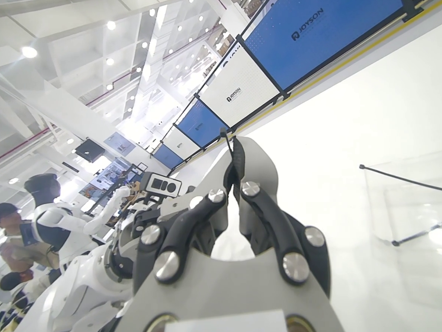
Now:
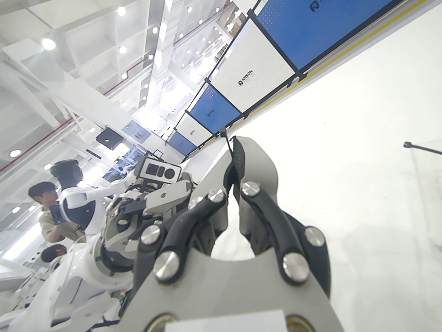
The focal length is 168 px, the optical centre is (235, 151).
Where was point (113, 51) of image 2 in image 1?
[100, 62]
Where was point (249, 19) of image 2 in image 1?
[237, 43]
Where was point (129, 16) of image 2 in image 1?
[118, 30]
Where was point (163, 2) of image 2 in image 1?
[154, 20]
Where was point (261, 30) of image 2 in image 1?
[249, 53]
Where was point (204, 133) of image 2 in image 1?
[192, 147]
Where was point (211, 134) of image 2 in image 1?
[199, 147]
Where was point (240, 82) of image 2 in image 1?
[228, 99]
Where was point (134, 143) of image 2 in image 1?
[117, 155]
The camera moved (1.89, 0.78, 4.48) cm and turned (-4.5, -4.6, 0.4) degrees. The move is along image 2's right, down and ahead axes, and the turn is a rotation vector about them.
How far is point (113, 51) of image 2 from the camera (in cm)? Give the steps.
In image 1: (100, 62)
Lens distortion: small
With the camera's turn undone = (100, 62) rotated by (4.5, 4.6, -0.4) degrees = (115, 51)
Parallax in x = 115 - 113 = 2 px, too small to triangulate
Depth ≈ 603.1 cm
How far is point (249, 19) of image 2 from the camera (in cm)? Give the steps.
In image 1: (237, 43)
Lens distortion: small
With the camera's turn undone = (237, 43) rotated by (4.5, 4.6, -0.4) degrees = (250, 23)
Parallax in y = 23 - 19 = 4 px, too small to triangulate
Depth ≈ 209.1 cm
